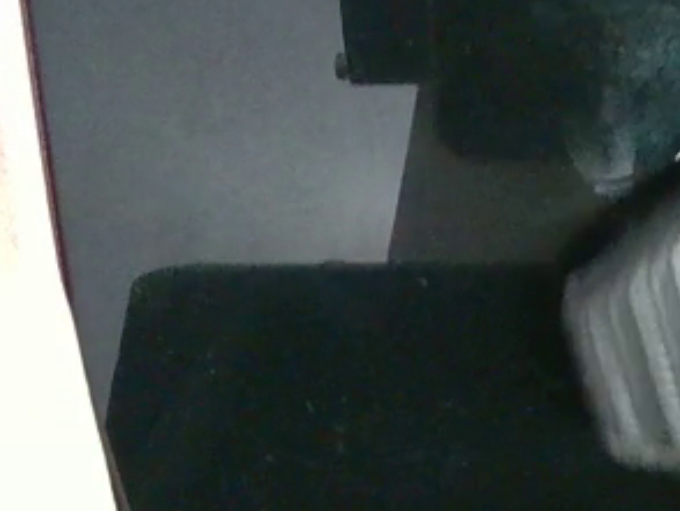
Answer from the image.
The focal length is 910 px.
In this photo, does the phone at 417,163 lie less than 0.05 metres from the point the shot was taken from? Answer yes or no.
no
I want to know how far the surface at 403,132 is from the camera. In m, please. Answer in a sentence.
The surface at 403,132 appears at a camera distance of 0.080 metres.
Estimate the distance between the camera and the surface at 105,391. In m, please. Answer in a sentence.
The surface at 105,391 is at a depth of 0.089 metres.
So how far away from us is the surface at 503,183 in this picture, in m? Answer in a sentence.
Along the camera's viewing axis, the surface at 503,183 is 0.079 metres out.
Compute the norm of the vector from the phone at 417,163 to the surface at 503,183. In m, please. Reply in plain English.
Straight-line distance, the phone at 417,163 to the surface at 503,183: 0.008 metres.
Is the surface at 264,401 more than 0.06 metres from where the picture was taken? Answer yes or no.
yes
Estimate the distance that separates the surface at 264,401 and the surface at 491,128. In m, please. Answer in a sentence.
Measured point to point, the surface at 264,401 and the surface at 491,128 are 0.034 metres apart.
